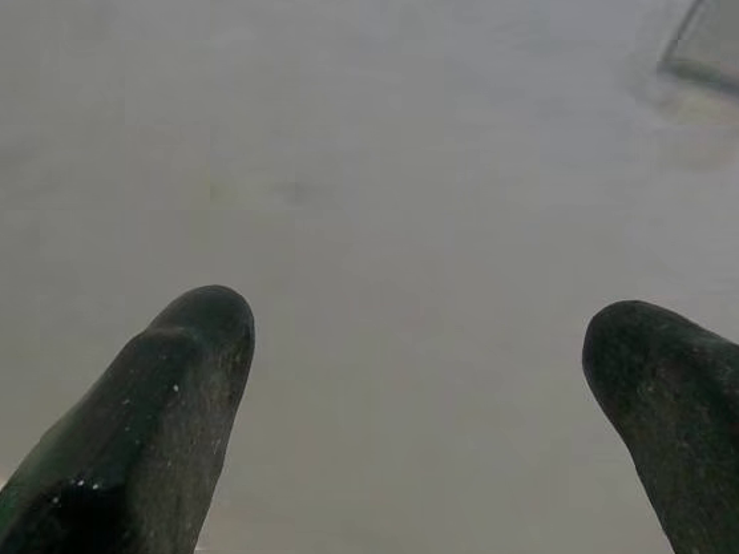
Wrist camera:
- Is the point at [729, 501] nearer to the point the photo was taken from than the point at [388, 218]?
= Yep
- Please report the distance between the lens and the point at [168, 383]. (in cm)
= 7
- between the point at [679, 530] and the point at [549, 172] which is further from camera
= point at [549, 172]
